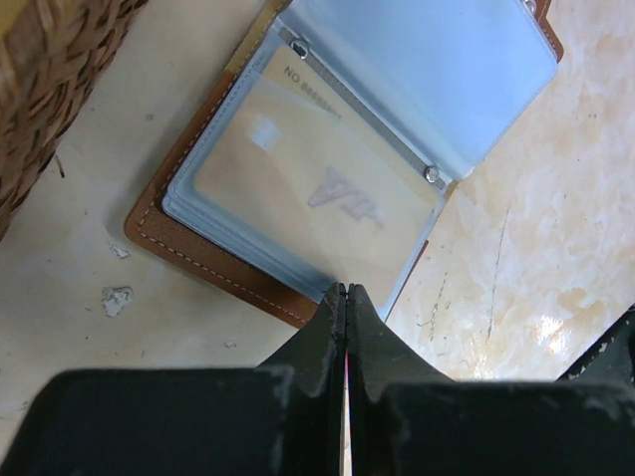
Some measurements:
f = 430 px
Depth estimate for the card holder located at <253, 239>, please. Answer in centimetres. 13.5 cm, roughly.
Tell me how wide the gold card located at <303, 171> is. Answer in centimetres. Something like 5.2 cm.
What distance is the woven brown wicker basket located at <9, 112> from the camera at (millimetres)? Maybe 51 mm.
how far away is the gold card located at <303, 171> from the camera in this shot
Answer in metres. The camera is 0.140 m from the gold card located at <303, 171>.
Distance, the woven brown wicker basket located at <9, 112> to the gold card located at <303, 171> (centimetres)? It's about 9.4 cm.
